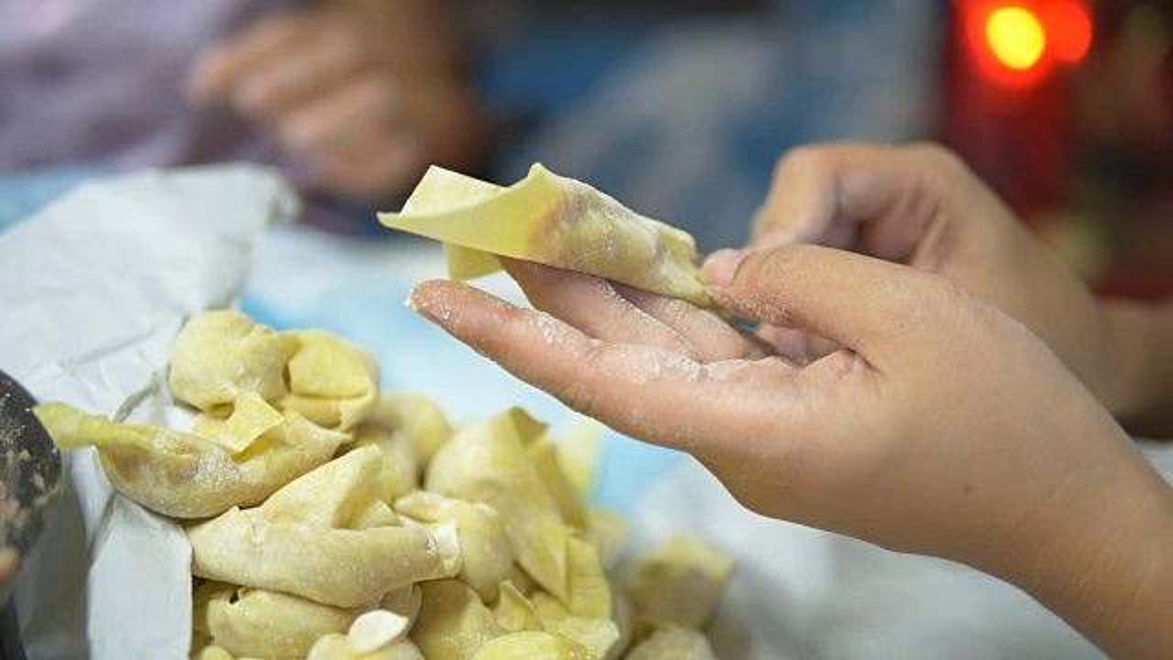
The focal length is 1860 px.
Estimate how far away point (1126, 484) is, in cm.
41.8
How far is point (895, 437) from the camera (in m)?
0.394
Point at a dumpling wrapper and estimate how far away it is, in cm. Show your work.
Location: (548, 230)
Edge pixels: (380, 215), (695, 263)
Apparent size = √((695 − 380)² + (263 − 215)²) = 319 px
Real size ≈ 7.3 cm
Depth = focal length × real size ÷ apparent size = 1860 × 7.3 ÷ 319 = 42.6 cm
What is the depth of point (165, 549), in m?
0.418
